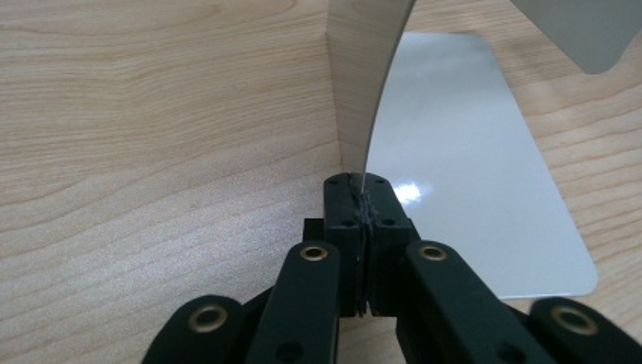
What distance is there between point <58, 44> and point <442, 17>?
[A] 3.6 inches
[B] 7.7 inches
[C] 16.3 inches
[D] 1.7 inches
[B] 7.7 inches
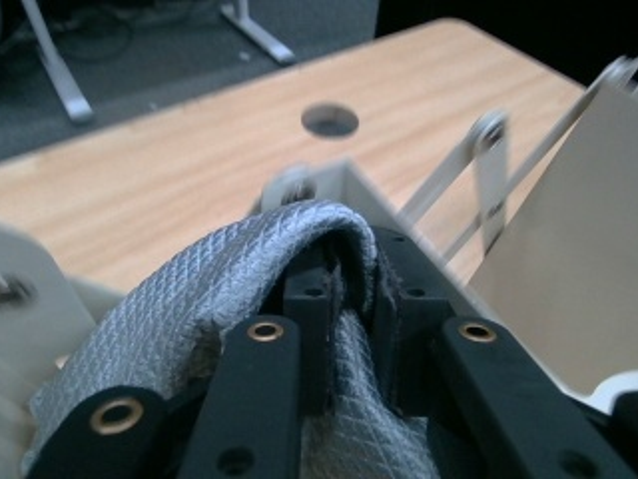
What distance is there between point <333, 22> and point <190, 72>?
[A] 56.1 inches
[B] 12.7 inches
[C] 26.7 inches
[C] 26.7 inches
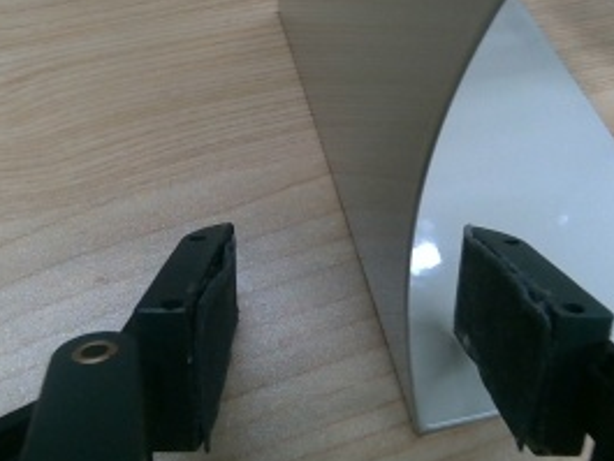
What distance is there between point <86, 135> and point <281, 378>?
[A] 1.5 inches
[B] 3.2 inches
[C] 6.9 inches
[B] 3.2 inches
